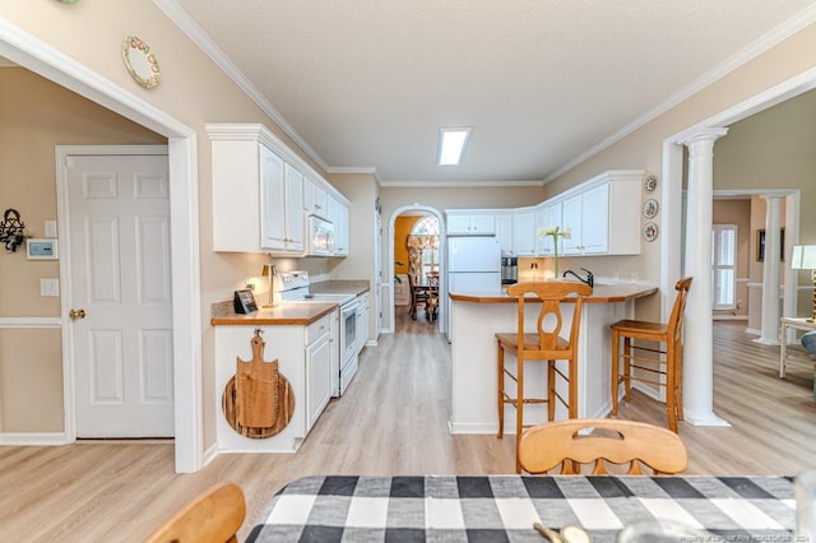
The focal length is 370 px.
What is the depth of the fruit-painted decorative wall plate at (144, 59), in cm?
190.9
